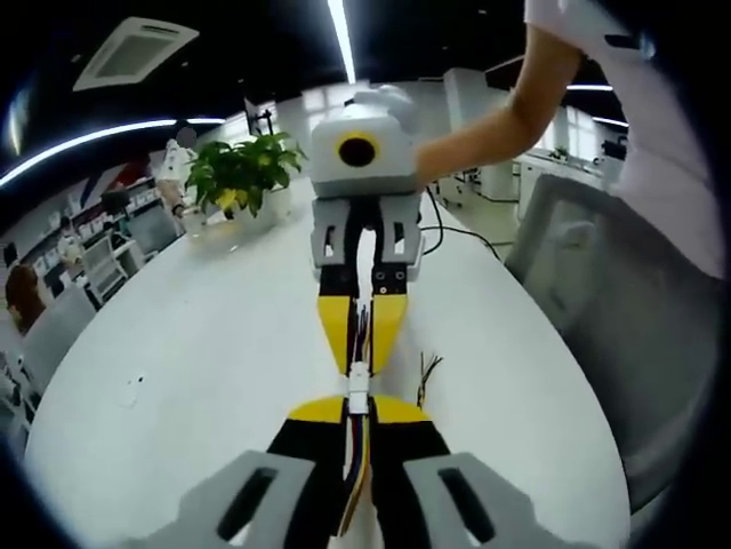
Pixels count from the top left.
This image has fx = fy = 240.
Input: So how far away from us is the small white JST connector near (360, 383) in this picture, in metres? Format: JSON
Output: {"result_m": 0.122}
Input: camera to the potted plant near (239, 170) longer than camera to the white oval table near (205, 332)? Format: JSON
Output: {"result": true}
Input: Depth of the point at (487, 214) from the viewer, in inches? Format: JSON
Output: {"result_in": 114.6}
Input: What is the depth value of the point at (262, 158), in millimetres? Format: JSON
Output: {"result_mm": 563}
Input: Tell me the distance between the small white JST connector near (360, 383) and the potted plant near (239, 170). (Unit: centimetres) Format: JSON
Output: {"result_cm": 65.2}
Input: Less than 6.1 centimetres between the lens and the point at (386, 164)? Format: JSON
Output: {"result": false}
